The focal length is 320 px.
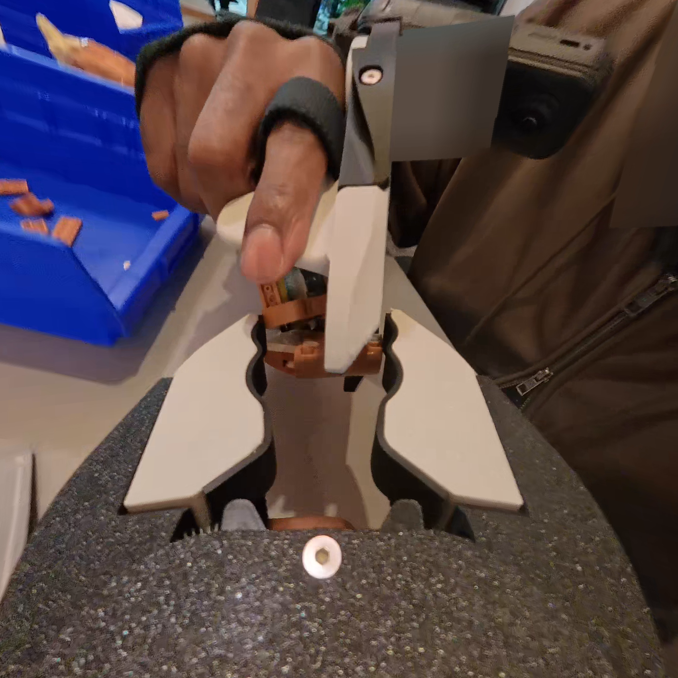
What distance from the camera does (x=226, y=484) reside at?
0.065 meters

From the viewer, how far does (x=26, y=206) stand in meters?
0.272

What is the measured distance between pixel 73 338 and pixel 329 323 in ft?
0.731

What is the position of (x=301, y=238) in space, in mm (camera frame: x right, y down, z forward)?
(-12, -30, 96)

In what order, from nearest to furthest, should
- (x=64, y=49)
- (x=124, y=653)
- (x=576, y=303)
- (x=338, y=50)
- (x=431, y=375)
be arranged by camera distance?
(x=124, y=653) → (x=431, y=375) → (x=338, y=50) → (x=576, y=303) → (x=64, y=49)

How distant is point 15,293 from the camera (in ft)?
0.591

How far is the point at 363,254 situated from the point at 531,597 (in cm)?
8.0

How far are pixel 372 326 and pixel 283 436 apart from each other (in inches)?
6.09

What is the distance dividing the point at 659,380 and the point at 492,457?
253mm

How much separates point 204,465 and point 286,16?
1140 millimetres

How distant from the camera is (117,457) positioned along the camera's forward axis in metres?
0.068

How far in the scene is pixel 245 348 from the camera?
0.102m

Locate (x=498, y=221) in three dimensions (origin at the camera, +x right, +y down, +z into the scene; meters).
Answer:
(0.155, -0.115, 0.320)

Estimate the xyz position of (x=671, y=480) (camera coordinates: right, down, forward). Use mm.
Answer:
(225, 96, 228)

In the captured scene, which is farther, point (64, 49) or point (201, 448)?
point (64, 49)

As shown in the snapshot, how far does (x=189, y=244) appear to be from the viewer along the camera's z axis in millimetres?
290

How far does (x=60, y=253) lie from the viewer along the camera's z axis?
0.150 meters

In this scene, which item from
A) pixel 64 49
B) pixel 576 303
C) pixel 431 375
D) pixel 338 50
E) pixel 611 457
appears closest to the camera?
pixel 431 375

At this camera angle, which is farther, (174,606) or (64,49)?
(64,49)

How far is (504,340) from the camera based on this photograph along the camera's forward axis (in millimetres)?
324

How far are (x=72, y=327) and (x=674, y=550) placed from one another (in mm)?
441

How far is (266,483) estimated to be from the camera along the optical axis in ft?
0.251

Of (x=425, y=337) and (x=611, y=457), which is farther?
(x=611, y=457)
